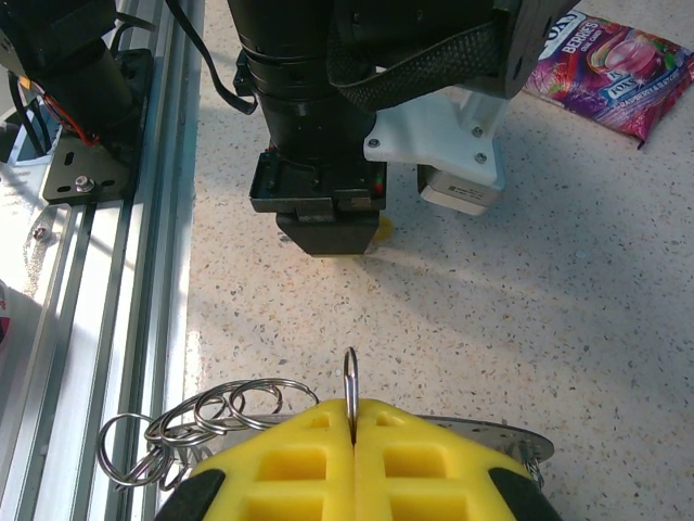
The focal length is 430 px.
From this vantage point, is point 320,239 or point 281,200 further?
point 320,239

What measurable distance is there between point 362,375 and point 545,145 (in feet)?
0.831

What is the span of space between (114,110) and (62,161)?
2.42 inches

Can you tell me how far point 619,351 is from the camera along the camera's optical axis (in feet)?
0.868

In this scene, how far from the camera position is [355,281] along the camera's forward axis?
0.973ft

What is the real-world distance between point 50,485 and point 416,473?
10.07 inches

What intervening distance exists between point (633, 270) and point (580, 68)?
192mm

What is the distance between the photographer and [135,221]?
333 millimetres

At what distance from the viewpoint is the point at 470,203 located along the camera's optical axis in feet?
0.750

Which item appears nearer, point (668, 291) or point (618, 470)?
point (618, 470)

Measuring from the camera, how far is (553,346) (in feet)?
0.878

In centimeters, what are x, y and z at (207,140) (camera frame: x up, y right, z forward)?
(11.0, -12.5, 37.6)

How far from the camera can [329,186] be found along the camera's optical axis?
206 mm

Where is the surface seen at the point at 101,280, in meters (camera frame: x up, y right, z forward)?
(-0.011, -0.178, 0.304)

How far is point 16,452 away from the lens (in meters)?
0.244

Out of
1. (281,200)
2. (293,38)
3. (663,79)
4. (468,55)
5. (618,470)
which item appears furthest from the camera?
(663,79)

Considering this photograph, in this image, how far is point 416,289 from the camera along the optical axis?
0.292m
